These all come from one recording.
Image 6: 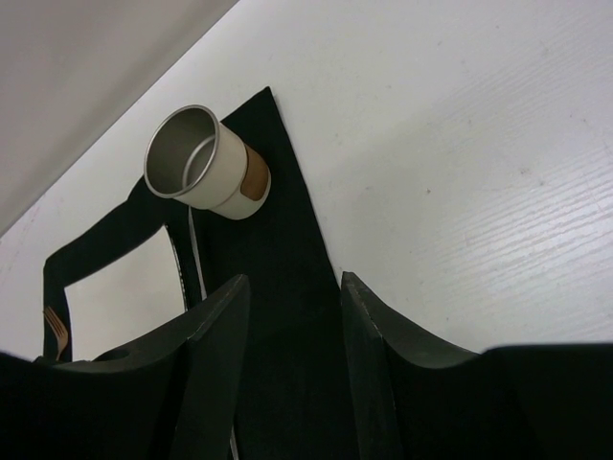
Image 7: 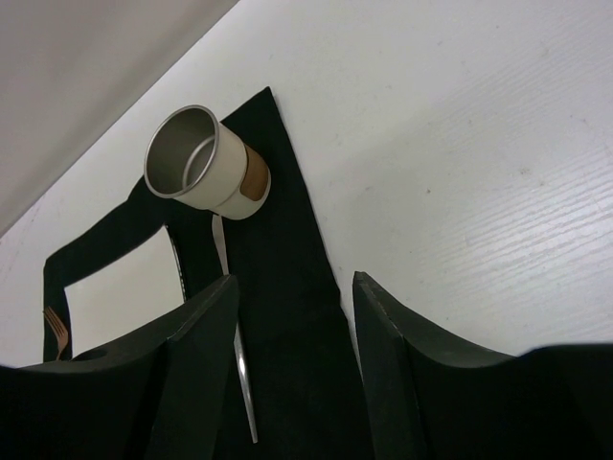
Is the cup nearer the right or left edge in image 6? left
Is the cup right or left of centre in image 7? left
